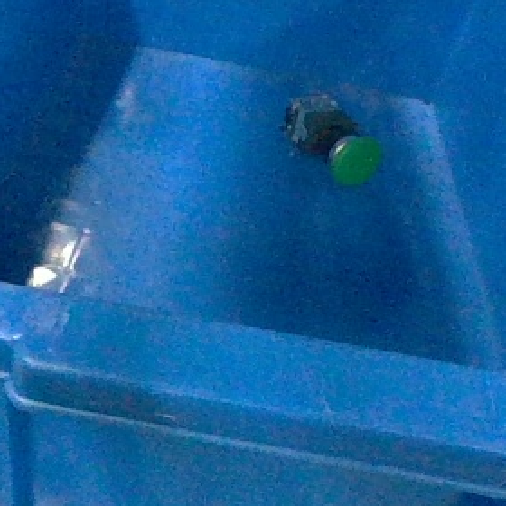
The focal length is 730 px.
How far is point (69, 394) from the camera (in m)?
0.154
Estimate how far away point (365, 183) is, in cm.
52.6
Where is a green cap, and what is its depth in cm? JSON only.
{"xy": [355, 156], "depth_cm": 50.1}
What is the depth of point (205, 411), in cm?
15.2
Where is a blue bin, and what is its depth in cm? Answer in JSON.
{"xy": [262, 382], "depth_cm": 15.6}
